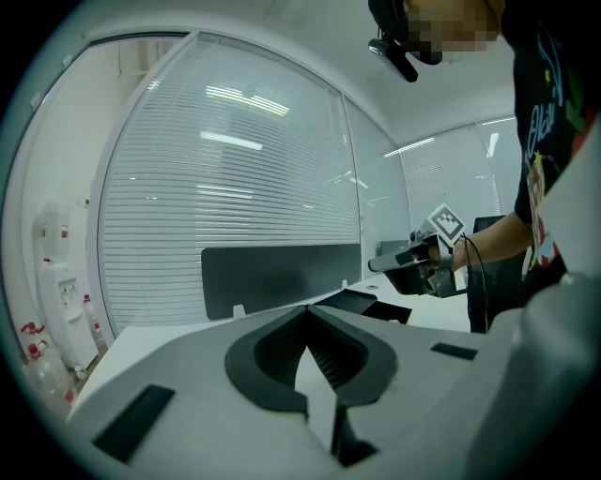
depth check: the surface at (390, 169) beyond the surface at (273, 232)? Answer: yes
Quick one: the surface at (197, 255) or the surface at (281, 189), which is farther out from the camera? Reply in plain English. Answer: My answer is the surface at (281, 189).
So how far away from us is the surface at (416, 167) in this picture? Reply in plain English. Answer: It's roughly 60.2 inches from the lens.
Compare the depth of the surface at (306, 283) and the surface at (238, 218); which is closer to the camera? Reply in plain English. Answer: That's the surface at (238, 218).
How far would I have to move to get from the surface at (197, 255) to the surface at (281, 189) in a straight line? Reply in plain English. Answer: ~16.1 inches
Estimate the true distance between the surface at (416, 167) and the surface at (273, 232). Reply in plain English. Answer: About 84.9 inches apart.
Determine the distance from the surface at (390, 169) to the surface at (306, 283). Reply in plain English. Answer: My estimate is 61.3 inches.
